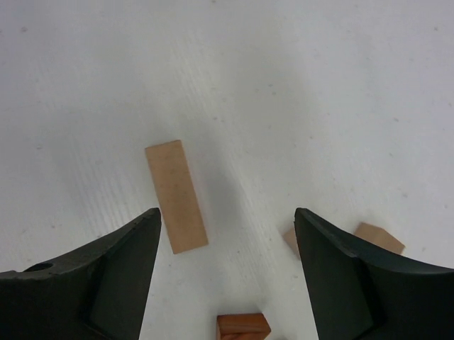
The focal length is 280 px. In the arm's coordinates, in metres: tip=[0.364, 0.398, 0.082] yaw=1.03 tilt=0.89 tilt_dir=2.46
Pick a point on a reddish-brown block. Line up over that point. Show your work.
Reddish-brown block: at (244, 326)
Where the gripper would land: (212, 195)
Offset right in the image ≈ 0.024 m
Offset up in the image ≈ -0.104 m
Image right, in the arm's axes = (cos(yaw), sin(yaw)) = (cos(1.03), sin(1.03)) = (0.515, 0.857)
Image up, in the arm's axes = (-sin(yaw), cos(yaw)) = (-0.857, 0.515)
Move = offset right × image right + offset up × image up = 0.024 × (0.515, 0.857) + (-0.104) × (-0.857, 0.515) = (0.101, -0.033) m
Goal = tip + move = (0.364, 0.398) + (0.101, -0.033) = (0.465, 0.365) m
Length of the move = √(0.101² + (-0.033)²) = 0.106 m
Lined up to begin with (within 0.02 m)? 0.106 ≥ 0.02, so no
